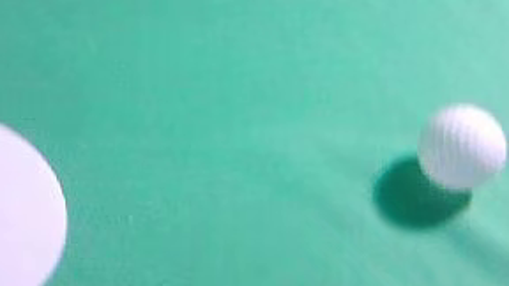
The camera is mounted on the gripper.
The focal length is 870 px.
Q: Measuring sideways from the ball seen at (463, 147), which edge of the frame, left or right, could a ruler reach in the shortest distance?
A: Right
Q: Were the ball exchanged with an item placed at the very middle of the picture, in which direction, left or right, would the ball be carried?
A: Left
